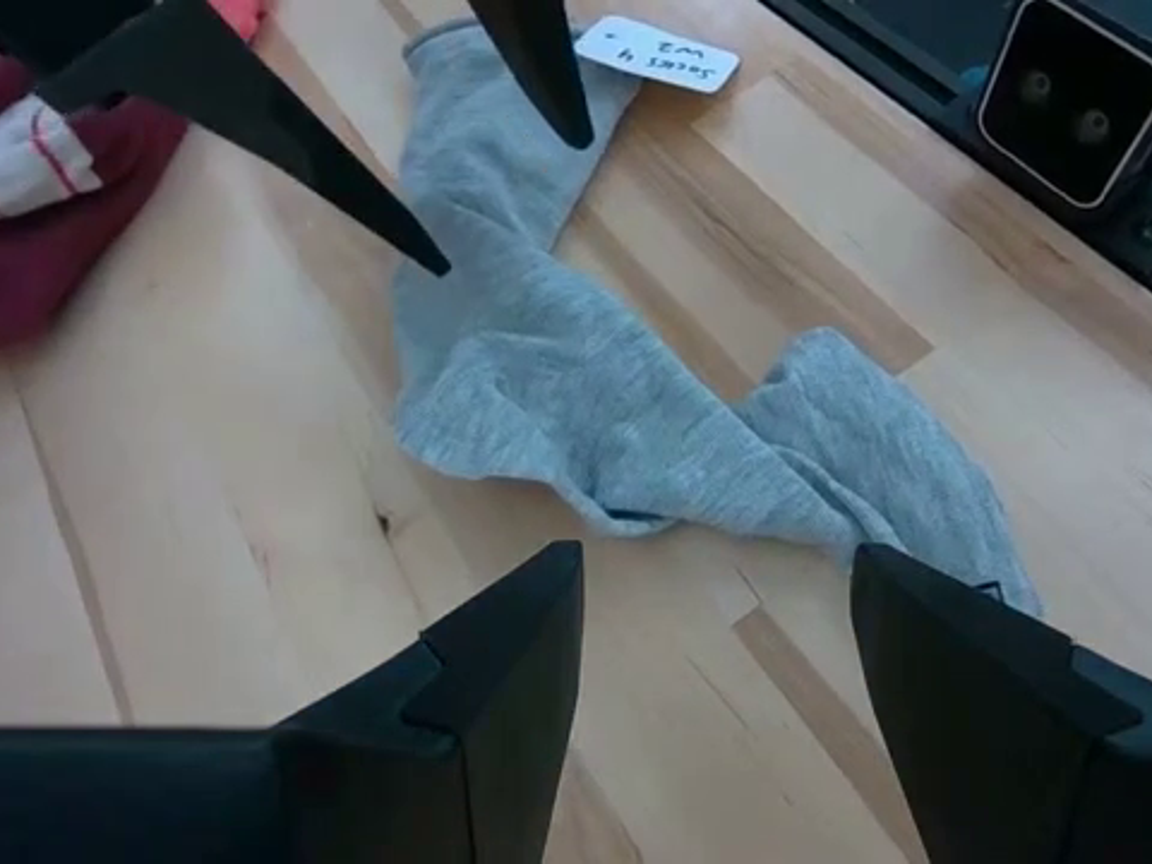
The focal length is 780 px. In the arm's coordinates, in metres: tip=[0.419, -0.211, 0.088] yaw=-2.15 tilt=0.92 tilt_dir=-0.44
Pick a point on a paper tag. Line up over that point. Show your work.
Paper tag: at (656, 56)
Spot straight below the gripper: (758, 700)
Offset right in the picture ≈ -0.015 m
Offset up in the picture ≈ 0.199 m
Picture right, in the arm's axes = (cos(yaw), sin(yaw)) = (cos(-2.15), sin(-2.15)) = (-0.547, -0.837)
Picture up, in the arm's axes = (-sin(yaw), cos(yaw)) = (0.837, -0.547)
Move = offset right × picture right + offset up × picture up = -0.015 × (-0.547, -0.837) + 0.199 × (0.837, -0.547) = (0.175, -0.096) m
Goal = tip + move = (0.419, -0.211) + (0.175, -0.096) = (0.594, -0.307) m
Length of the move = √(0.175² + (-0.096)²) = 0.200 m
Lined up before moving (within 0.02 m)? 0.200 ≥ 0.02, so no
